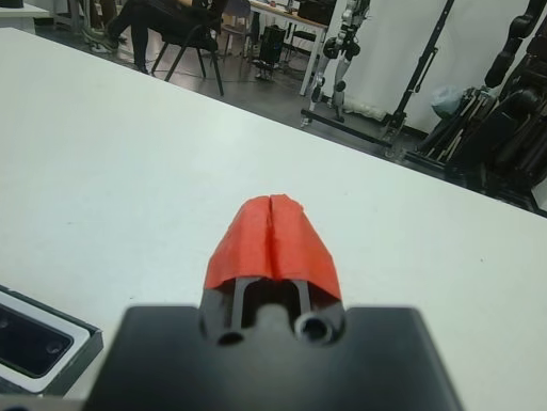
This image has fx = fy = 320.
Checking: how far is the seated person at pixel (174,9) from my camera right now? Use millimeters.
2586 mm.
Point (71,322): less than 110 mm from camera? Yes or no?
No.
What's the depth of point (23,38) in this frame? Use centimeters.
72.7 cm.
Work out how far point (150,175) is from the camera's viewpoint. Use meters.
0.393 m.
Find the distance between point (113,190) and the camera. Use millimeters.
351 mm.
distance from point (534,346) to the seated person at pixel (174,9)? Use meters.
3.002 m.
